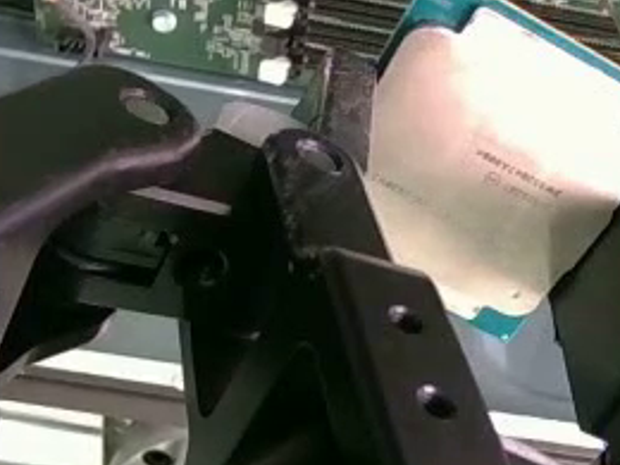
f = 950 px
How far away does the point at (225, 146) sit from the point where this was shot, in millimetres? 117 millimetres
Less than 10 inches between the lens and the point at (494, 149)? yes
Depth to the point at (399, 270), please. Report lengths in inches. 3.7 inches
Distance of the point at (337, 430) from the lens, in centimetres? 8.0 centimetres
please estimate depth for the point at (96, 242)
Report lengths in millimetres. 108 millimetres
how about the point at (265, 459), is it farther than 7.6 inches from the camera no
